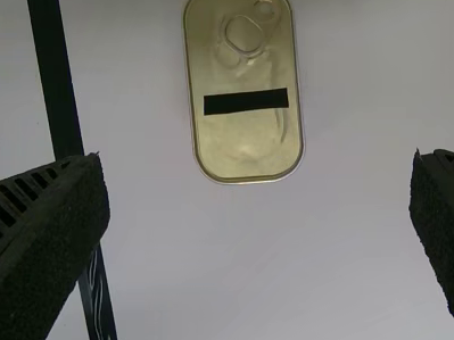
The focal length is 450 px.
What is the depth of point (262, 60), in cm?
22.7
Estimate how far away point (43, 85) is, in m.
0.27
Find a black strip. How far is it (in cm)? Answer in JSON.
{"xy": [238, 102], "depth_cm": 22.8}
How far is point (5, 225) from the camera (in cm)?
8.4
